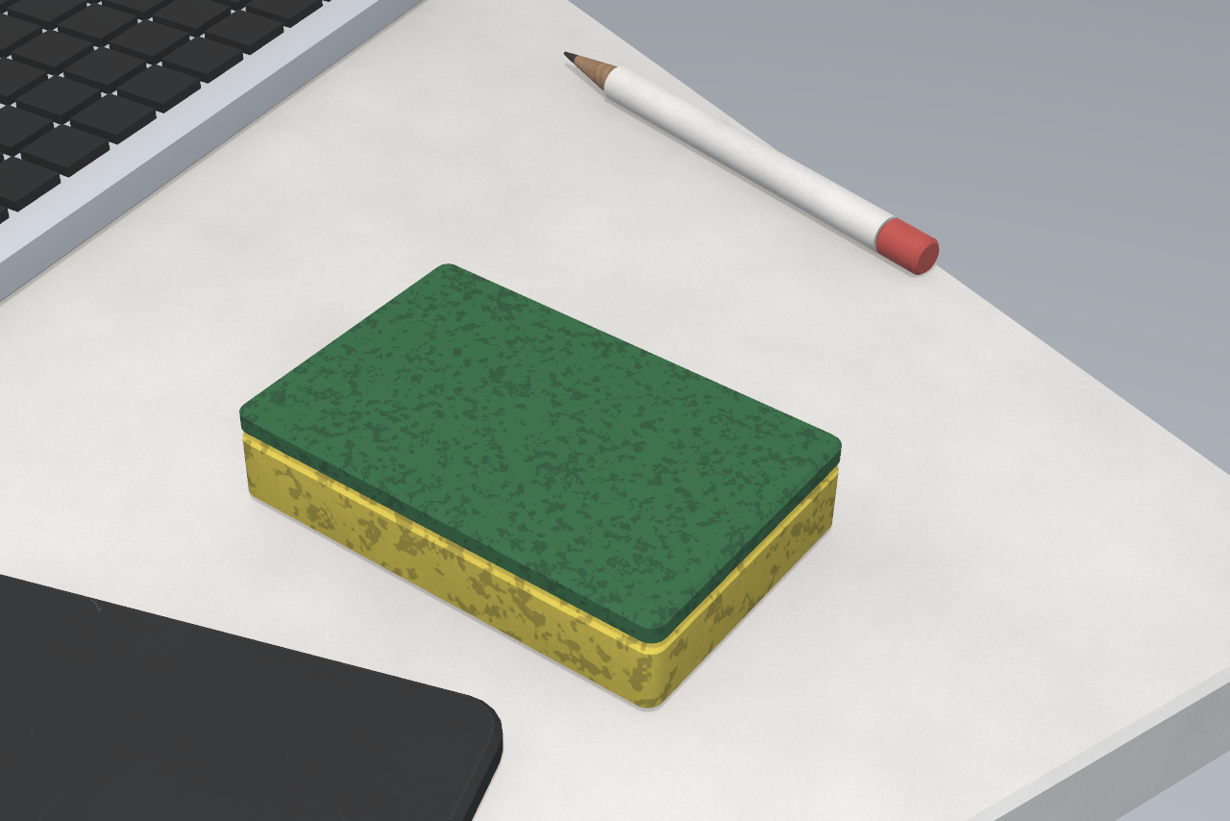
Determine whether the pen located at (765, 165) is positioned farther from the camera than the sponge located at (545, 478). yes
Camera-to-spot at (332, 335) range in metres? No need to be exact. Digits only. 0.49
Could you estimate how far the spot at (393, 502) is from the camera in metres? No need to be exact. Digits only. 0.41
